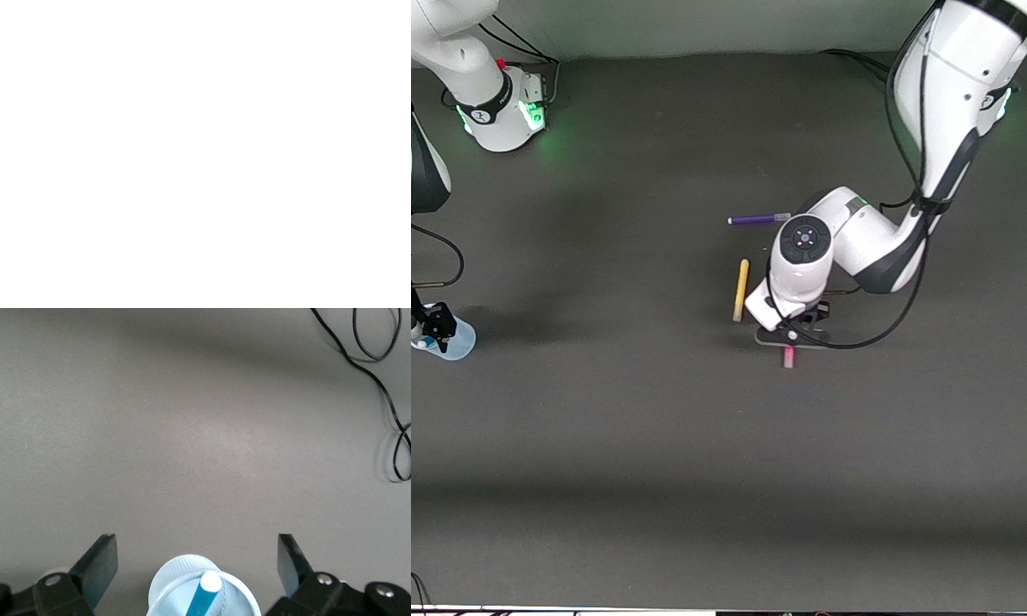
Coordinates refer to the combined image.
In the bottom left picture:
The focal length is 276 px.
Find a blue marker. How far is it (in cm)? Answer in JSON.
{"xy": [202, 595], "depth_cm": 19.9}
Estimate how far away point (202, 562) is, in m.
0.286
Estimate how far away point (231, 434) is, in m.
0.337
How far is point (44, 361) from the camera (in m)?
0.307
